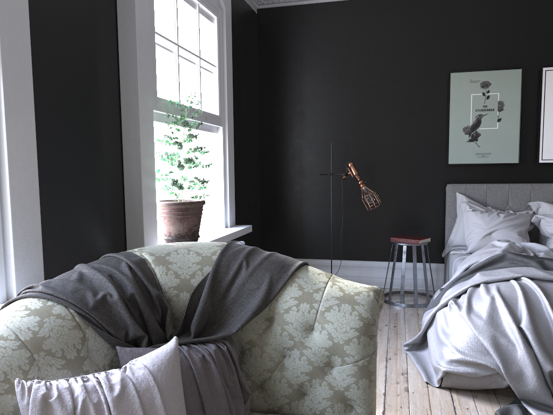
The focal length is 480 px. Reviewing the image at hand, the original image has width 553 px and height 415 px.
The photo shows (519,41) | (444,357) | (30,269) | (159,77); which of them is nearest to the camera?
(30,269)

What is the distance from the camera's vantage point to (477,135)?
555cm

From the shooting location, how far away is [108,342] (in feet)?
5.74

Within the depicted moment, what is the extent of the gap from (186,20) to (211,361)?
3.00 metres

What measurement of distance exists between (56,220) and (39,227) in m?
0.32

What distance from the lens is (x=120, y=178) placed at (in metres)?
3.13

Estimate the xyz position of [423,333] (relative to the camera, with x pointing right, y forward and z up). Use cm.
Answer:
(114, 372, -90)

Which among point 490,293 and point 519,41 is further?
point 519,41

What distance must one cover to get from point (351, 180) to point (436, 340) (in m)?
2.85

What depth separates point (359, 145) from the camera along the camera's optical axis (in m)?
5.94

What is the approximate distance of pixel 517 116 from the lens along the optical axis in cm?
543

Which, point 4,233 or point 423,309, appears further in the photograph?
point 423,309

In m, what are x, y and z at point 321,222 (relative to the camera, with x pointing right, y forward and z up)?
(0.58, 6.14, -0.07)

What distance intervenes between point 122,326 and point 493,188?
4822 mm

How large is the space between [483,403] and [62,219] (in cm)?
275

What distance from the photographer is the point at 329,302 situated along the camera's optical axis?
207cm

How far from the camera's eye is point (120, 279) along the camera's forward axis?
1919 mm

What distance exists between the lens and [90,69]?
2.82 meters

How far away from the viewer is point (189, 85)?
3.95 metres

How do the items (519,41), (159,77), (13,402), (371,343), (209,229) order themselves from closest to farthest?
(13,402) < (371,343) < (159,77) < (209,229) < (519,41)

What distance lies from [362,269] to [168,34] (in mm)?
3719

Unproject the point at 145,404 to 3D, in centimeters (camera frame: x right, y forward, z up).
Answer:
(-40, 146, -57)

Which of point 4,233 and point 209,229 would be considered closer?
point 4,233
